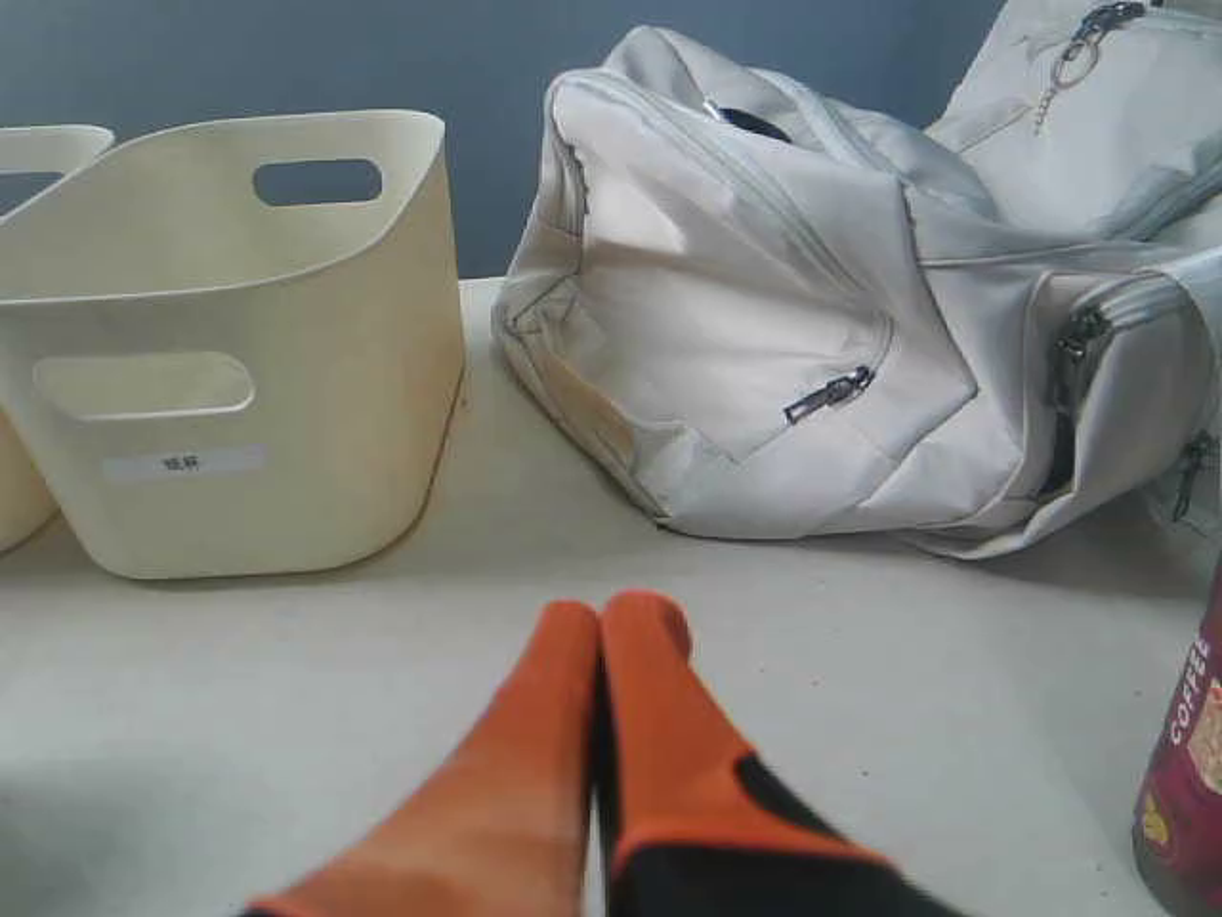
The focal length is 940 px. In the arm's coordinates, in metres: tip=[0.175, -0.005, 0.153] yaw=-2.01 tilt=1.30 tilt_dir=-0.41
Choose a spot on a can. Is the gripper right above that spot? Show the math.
Can: pixel (1184, 767)
Spot straight below the gripper: below the image
Gap right in the image ≈ 0.138 m
Gap up in the image ≈ 0.065 m
Image right, in the arm's axes = (cos(yaw), sin(yaw)) = (cos(-2.01), sin(-2.01)) = (-0.425, -0.905)
Image up, in the arm's axes = (-sin(yaw), cos(yaw)) = (0.905, -0.425)
Move = gap right × image right + gap up × image up = 0.138 × (-0.425, -0.905) + 0.065 × (0.905, -0.425) = (0.000, -0.153) m
New position = tip + move = (0.175, -0.005) + (0.000, -0.153) = (0.175, -0.158) m
Distance to move = √(0.000² + (-0.153)²) = 0.153 m
Lined up (within 0.02 m)? 0.153 ≥ 0.02, so no
